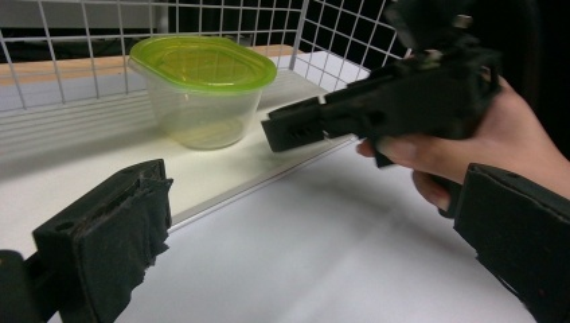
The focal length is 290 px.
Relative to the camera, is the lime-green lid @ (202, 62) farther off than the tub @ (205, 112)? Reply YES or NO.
YES
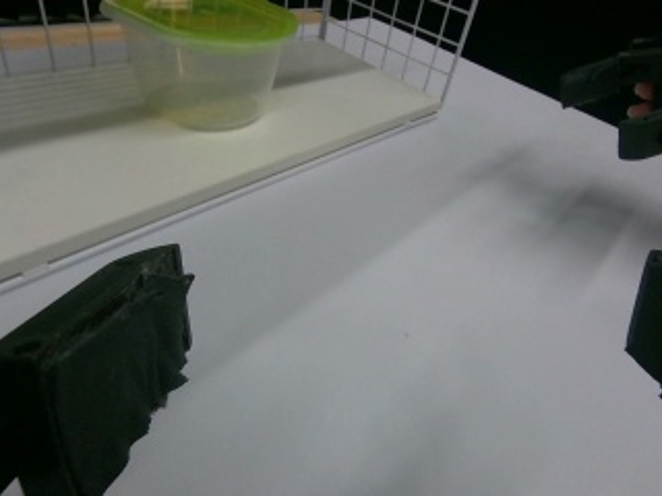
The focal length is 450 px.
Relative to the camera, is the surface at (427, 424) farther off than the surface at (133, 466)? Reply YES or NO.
YES
